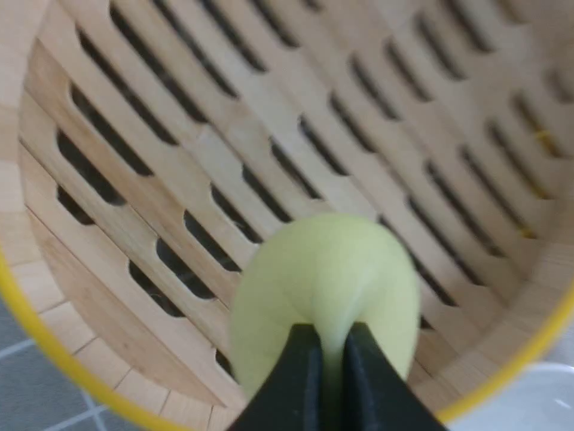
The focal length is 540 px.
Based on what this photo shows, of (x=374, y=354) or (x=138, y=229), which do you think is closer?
(x=374, y=354)

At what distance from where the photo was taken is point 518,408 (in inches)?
9.82

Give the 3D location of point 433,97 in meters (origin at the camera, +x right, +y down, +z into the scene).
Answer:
(0.058, -0.047, 0.213)

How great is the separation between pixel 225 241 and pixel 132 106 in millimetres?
64

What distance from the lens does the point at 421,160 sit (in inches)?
8.54

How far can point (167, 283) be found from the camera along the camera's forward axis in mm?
220

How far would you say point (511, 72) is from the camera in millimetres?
208

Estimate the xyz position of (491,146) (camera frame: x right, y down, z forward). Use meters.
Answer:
(0.083, -0.028, 0.217)

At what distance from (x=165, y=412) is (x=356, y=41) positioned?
6.36 inches

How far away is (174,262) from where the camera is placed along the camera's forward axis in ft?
0.743

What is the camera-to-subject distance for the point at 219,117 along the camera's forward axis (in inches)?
8.48

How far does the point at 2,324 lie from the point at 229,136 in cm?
13.5

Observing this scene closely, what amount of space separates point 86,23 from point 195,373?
5.59 inches

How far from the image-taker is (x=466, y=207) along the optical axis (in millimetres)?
223

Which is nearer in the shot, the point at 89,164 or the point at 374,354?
the point at 374,354

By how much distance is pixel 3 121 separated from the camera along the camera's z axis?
8.09 inches
